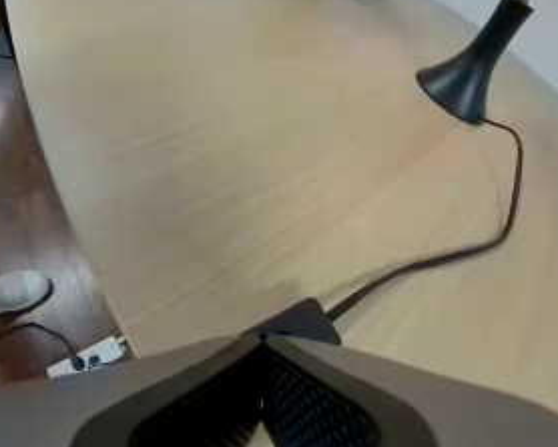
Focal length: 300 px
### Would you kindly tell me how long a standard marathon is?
About 42.2 kilometres

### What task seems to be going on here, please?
Possibly handling a dark object on a cable

### I need to know which is nearer the camera, the spot at (x=318, y=105) or the spot located at (x=302, y=323). Format: JSON
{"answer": "spot located at (x=302, y=323)"}

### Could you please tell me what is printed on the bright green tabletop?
The tabletop is actually a light wood colour, not bright green, and no print is visible on it.

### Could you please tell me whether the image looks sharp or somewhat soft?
Somewhat soft and blurry

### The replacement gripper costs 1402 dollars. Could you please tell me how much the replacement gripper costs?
1402 dollars

